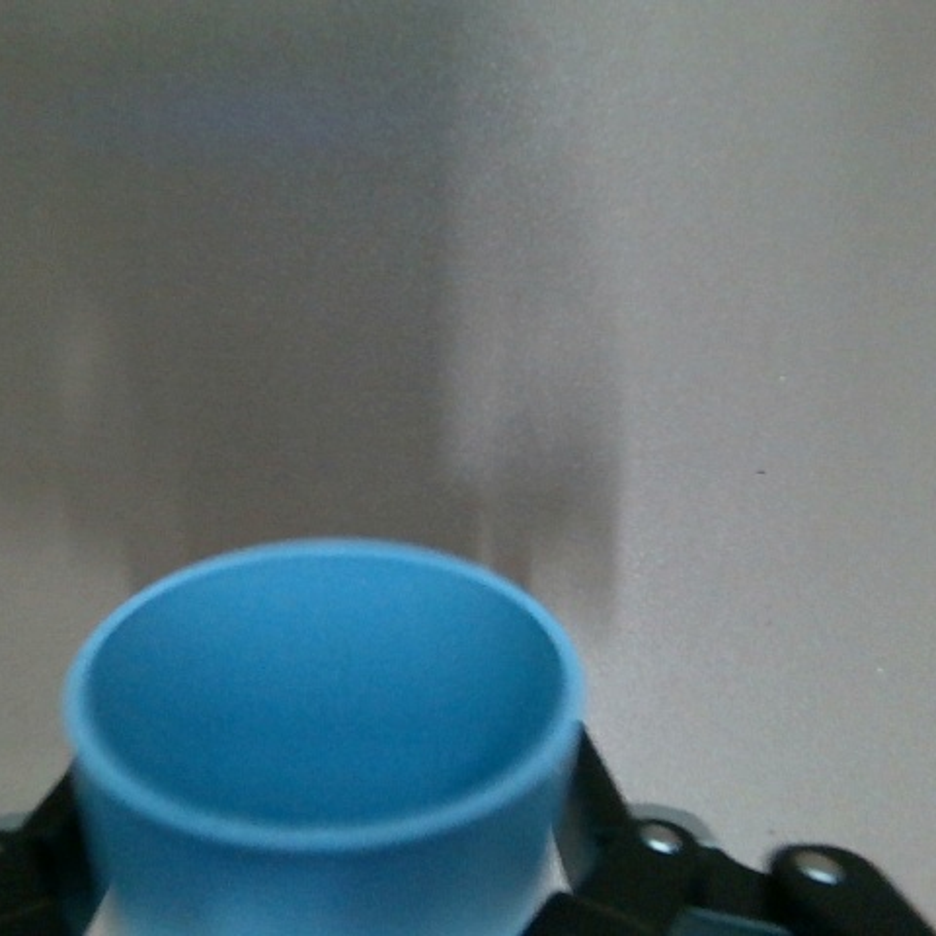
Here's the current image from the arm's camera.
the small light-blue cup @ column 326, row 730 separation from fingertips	0.013 m
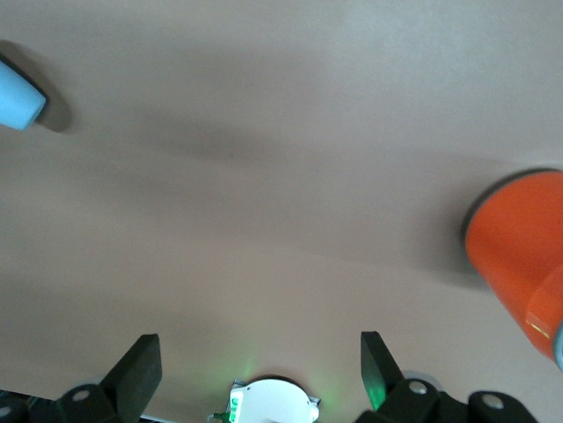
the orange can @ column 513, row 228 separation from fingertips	0.372 m
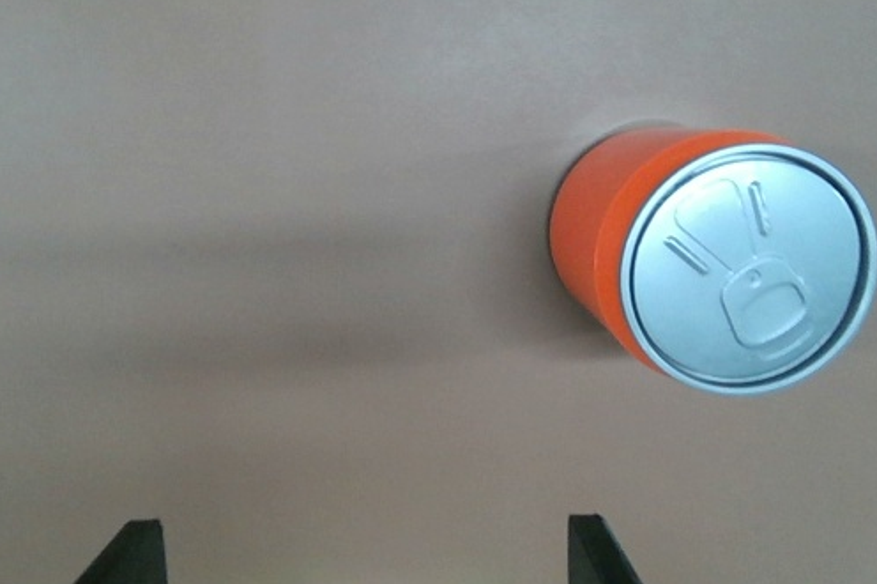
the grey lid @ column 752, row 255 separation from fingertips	0.359 m
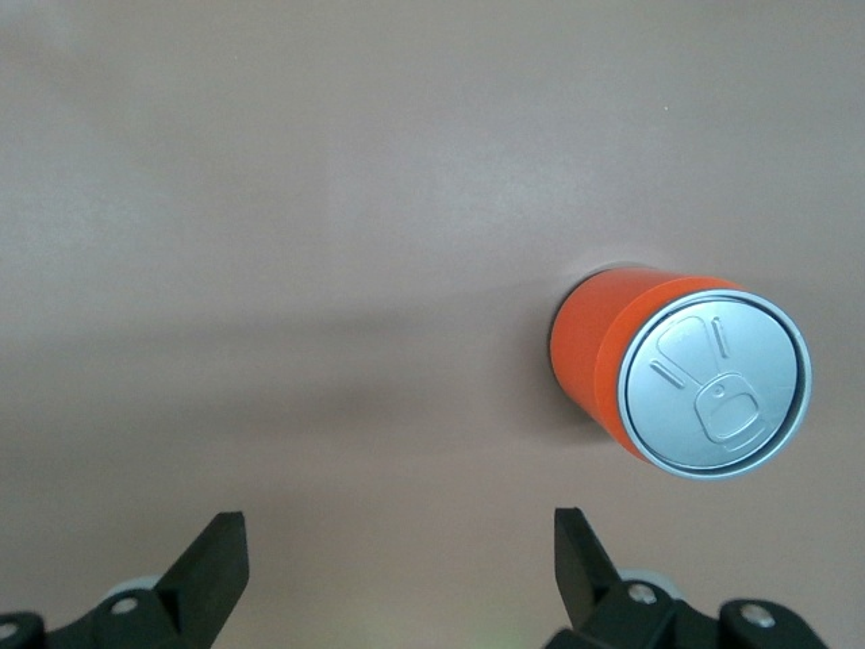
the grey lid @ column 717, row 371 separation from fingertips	0.363 m
